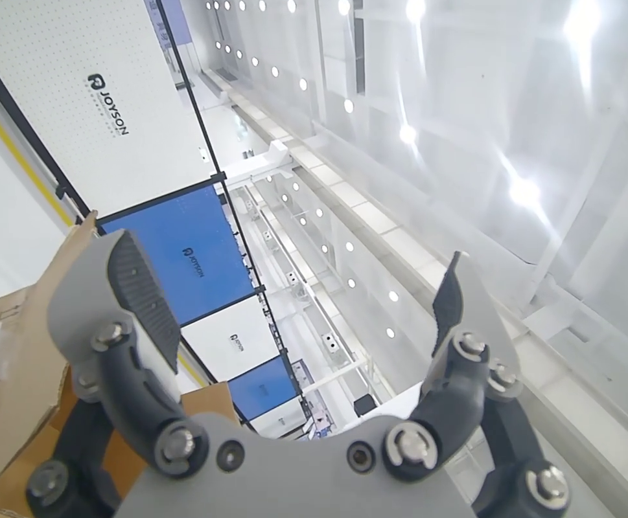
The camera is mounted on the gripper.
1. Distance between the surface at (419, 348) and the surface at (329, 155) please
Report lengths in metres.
8.10
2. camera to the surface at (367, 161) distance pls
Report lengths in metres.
11.30
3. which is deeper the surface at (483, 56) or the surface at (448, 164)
surface at (448, 164)
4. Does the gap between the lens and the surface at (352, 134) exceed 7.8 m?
Yes.
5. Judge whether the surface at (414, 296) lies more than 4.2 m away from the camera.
Yes.
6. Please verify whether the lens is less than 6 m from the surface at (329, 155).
No.
